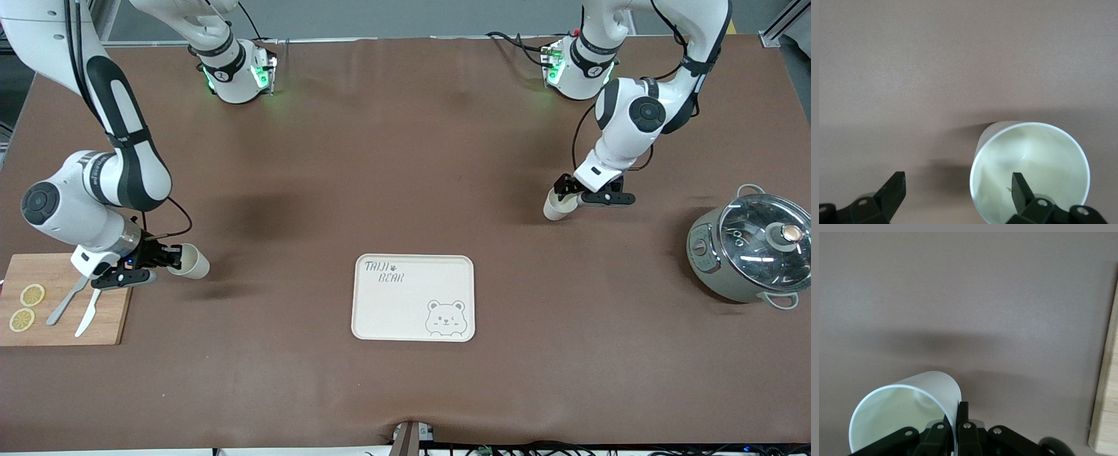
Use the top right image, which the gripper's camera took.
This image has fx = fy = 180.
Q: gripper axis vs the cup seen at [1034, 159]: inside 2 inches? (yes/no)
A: no
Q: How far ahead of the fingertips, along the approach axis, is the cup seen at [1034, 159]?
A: 2.0 centimetres
